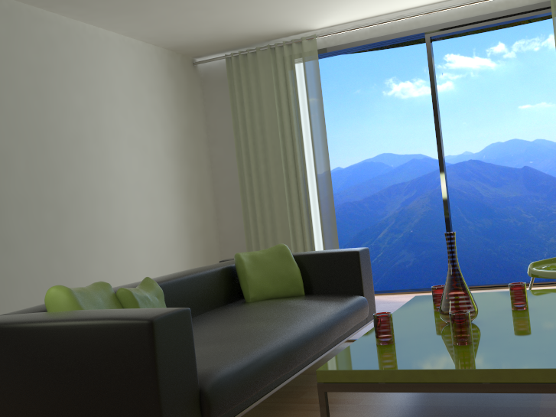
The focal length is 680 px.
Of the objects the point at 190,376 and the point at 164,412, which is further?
the point at 190,376

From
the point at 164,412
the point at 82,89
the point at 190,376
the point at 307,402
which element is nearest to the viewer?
the point at 164,412

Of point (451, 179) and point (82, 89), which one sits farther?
point (451, 179)

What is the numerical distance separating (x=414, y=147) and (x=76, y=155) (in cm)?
827

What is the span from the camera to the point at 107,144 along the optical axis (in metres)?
5.70

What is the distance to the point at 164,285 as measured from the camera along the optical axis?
3597mm

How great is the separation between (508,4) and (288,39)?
210 cm

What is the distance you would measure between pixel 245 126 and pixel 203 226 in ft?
3.69

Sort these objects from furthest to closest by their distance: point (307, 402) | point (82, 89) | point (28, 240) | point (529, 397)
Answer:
point (82, 89), point (28, 240), point (307, 402), point (529, 397)

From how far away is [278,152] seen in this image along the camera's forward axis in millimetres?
6852

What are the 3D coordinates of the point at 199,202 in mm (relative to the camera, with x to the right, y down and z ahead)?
(-807, -63, 7015)

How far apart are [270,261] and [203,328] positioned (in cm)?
102

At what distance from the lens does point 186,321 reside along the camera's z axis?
2335 millimetres

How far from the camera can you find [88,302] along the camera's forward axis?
2.75 meters

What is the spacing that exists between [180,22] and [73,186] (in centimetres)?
174

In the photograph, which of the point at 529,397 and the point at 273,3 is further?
the point at 273,3

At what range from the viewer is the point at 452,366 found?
7.34 feet

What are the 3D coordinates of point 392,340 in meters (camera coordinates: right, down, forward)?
(0.45, 0.52, 2.68)

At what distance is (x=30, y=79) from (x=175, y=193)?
1998 mm

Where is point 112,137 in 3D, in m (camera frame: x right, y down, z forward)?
(-1.41, -0.61, 5.78)

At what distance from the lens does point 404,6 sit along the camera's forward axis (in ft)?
20.2

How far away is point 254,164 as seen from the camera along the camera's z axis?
6.97m

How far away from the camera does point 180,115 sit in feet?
22.5
